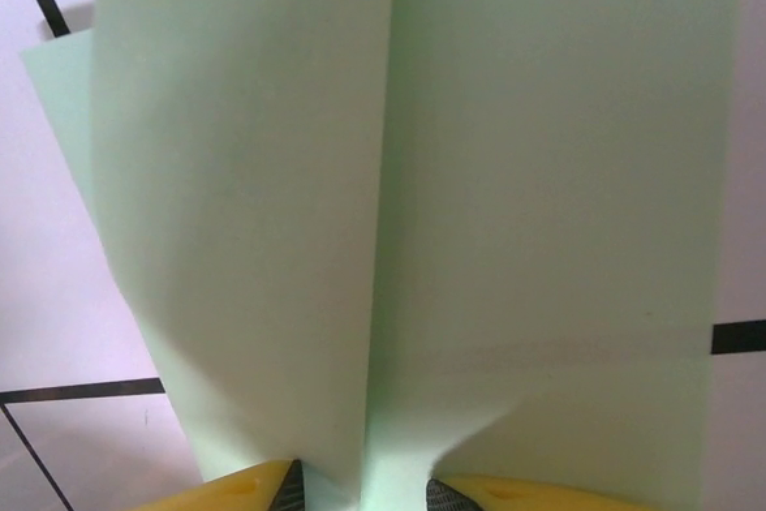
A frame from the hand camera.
In end-effector terms, how much left/right and up/down until the tool tip points at the pale mint-green paper at pixel (550,167)? Use a full sentence.
=> Before approaching the pale mint-green paper at pixel (550,167), the arm must first move 1.9 centimeters right and 5.9 centimeters up.
Depth to the pale mint-green paper at pixel (550,167), please. Use a full sentence.
=> The pale mint-green paper at pixel (550,167) lies at roughly 5.9 centimeters from the camera.
